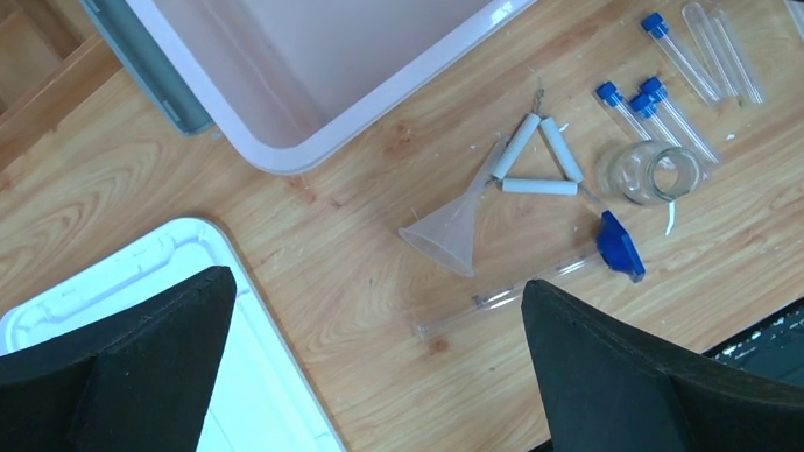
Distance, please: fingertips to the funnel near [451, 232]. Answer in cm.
22 centimetres
